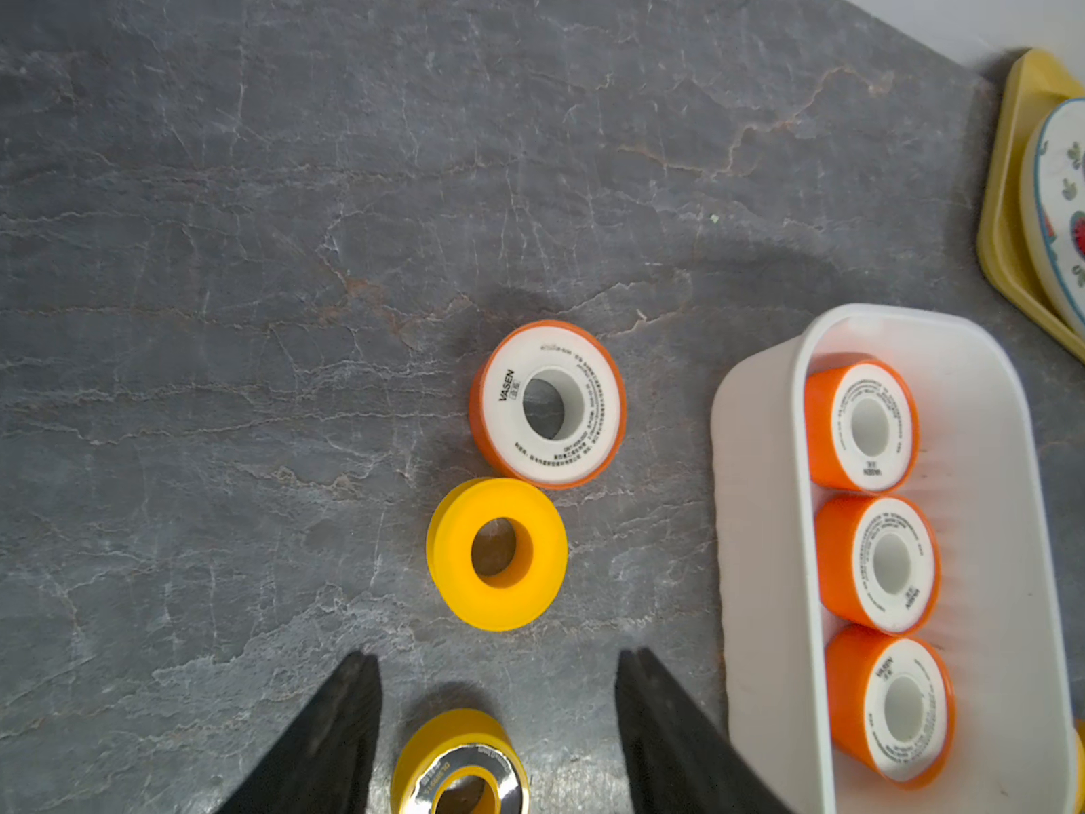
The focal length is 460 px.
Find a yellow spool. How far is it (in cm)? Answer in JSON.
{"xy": [503, 600], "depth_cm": 18.6}
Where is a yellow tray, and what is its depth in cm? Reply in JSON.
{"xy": [1010, 258], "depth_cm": 34.1}
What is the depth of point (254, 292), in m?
0.19
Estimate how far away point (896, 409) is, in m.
0.27
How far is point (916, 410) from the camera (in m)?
0.27
